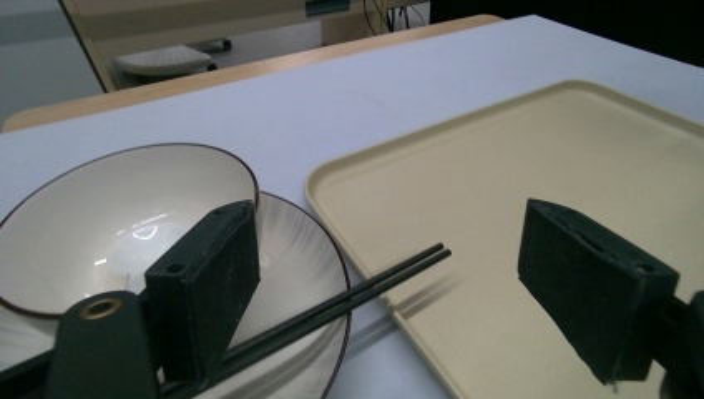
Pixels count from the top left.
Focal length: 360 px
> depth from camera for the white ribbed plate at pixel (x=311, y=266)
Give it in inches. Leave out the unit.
8.6
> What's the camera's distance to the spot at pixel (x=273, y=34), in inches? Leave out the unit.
86.8
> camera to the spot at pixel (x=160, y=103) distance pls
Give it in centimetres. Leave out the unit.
39.3
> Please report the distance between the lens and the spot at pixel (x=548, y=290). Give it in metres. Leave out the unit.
0.088
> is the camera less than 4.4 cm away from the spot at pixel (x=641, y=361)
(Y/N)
N.
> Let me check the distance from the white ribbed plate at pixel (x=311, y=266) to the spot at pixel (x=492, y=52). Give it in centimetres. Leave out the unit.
45.0
